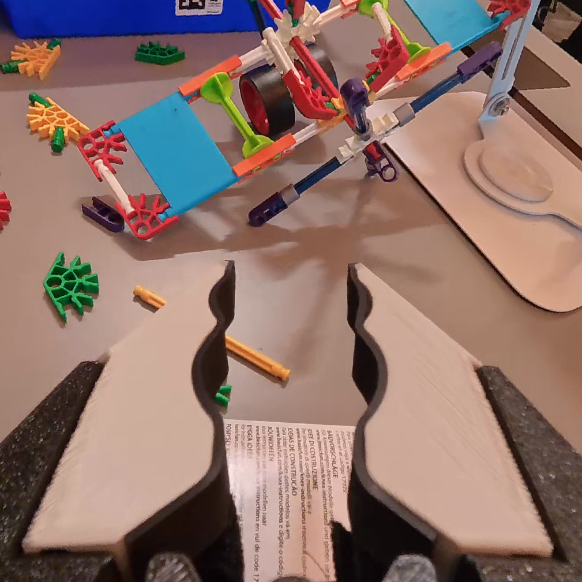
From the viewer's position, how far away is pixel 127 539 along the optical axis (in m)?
0.061

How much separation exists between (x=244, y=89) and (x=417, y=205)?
14.3cm

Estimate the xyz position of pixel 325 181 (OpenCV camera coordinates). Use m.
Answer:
(0.023, -0.072, 0.322)

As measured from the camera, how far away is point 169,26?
0.385 metres

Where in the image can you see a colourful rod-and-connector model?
(281, 74)

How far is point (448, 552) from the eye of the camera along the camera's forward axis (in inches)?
2.40

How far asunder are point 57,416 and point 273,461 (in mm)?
117

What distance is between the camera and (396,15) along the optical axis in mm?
532

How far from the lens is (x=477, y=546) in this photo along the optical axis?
6.0 cm

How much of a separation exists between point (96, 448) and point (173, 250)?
191mm

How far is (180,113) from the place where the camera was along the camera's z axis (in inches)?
10.06

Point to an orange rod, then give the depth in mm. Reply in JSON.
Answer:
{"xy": [258, 357], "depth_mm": 220}

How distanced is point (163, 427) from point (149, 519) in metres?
0.017

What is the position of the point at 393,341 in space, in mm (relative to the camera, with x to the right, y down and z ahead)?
(22, 11, 100)

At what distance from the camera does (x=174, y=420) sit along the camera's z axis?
0.079 metres

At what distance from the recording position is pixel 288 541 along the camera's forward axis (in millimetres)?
163

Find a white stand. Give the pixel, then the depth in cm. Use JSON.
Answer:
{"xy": [581, 259], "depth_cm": 33.1}
